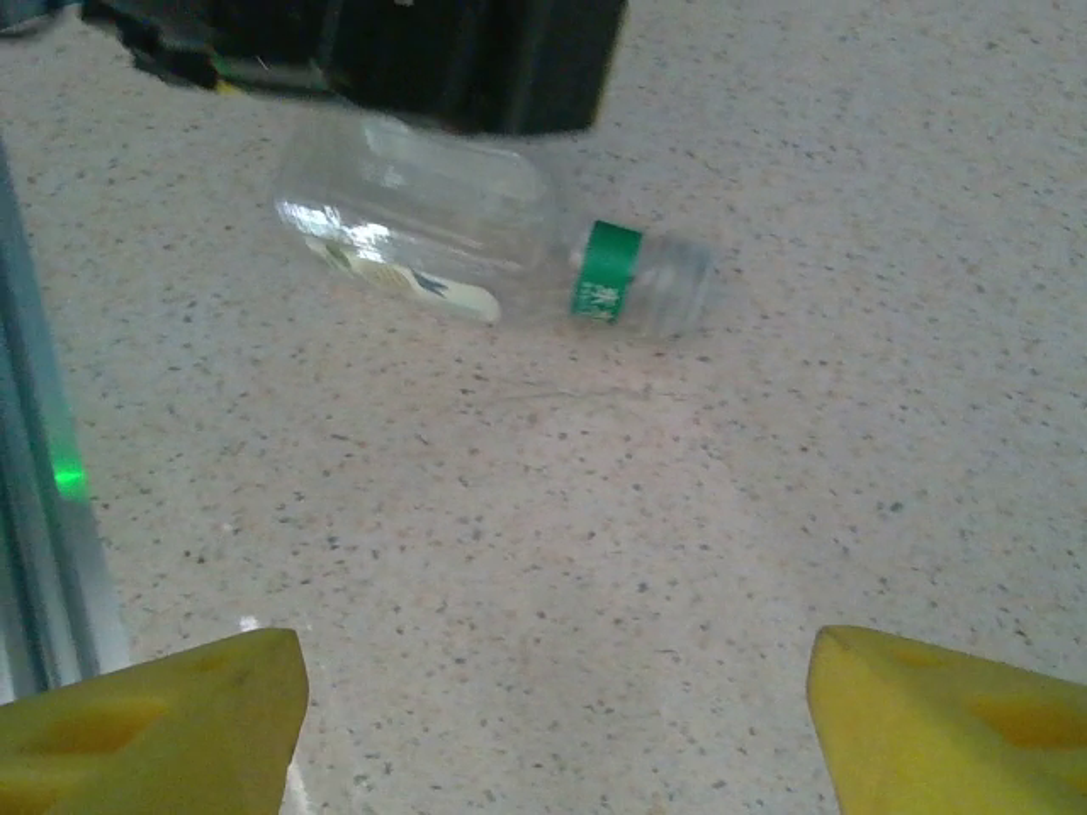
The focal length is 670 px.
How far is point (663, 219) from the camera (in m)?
0.297
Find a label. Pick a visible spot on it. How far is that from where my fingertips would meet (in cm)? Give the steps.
Where the fingertips would meet: at (555, 661), depth ≈ 9.3 cm
Label: at (613, 247), depth ≈ 24.4 cm
Forward = object depth - fingertip depth = 24.4 - 9.3 = 15.1 cm
Right of the fingertips ≈ 2.4 cm
Down from the fingertips ≈ -9.6 cm
Straight-line distance = sqrt(forward^2 + right^2 + down^2) = sqrt(15.1^2 + 2.4^2 + (-9.6)^2) = 18.1 cm
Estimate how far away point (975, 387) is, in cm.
27.2
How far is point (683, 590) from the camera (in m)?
0.254
